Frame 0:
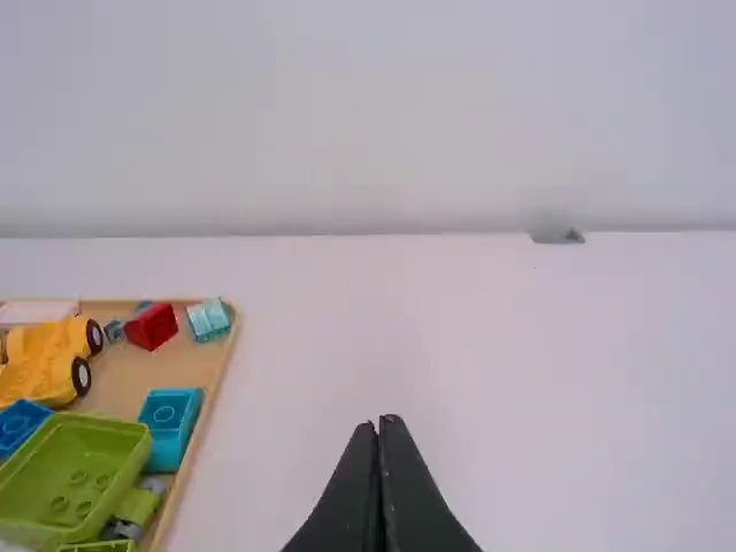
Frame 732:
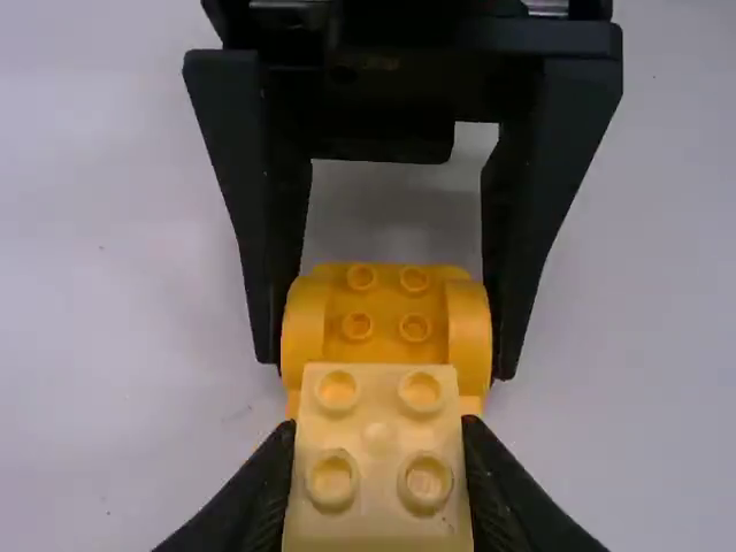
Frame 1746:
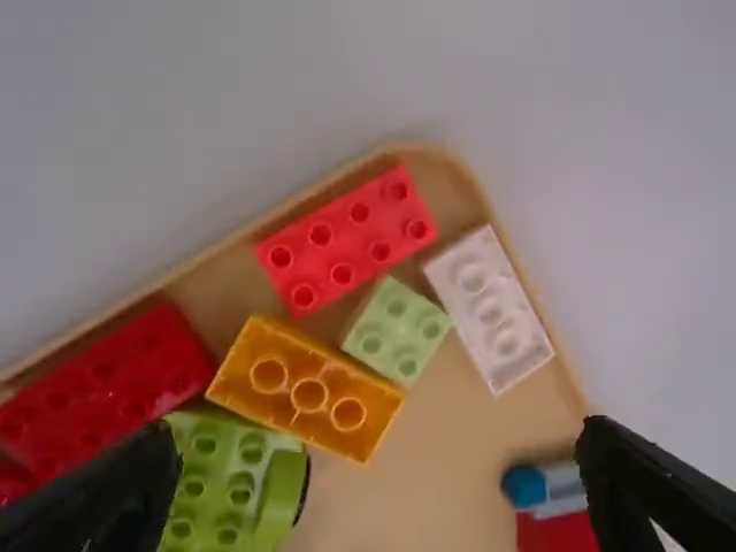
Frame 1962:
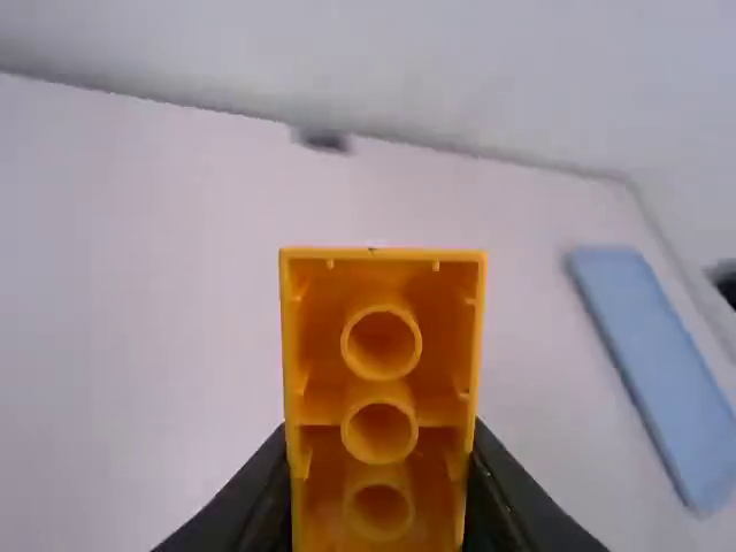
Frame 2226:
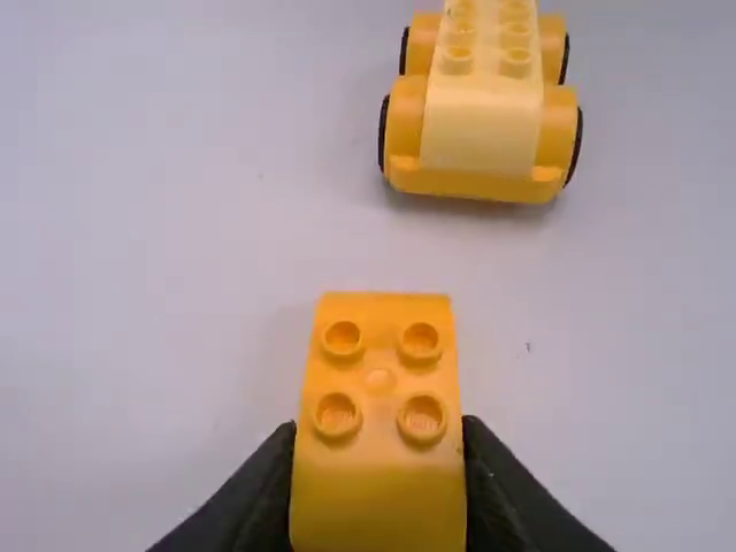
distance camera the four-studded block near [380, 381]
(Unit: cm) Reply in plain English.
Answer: Roughly 9.1cm.
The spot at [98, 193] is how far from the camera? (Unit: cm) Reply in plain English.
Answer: The spot at [98, 193] sits about 16.0cm away.
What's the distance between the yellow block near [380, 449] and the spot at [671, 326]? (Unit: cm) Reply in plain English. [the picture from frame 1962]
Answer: Straight line: 85.2cm.
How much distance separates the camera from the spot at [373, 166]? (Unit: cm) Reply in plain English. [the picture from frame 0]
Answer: Estimated at 54.7cm.
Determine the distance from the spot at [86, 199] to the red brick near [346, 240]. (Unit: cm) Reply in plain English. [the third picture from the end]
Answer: Best guess: 9.3cm.
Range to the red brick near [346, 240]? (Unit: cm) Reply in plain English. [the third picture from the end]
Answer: Roughly 16.7cm from the viewpoint.
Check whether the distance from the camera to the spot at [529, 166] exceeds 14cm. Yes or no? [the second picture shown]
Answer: No
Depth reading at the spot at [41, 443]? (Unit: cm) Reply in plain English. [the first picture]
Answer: About 25.6cm.
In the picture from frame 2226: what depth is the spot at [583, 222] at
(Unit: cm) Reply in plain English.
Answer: Roughly 14.4cm from the viewpoint.
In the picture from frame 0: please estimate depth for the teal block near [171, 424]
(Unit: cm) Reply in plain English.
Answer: Estimated at 29.4cm.
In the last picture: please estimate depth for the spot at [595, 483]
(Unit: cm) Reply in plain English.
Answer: Roughly 9.8cm.
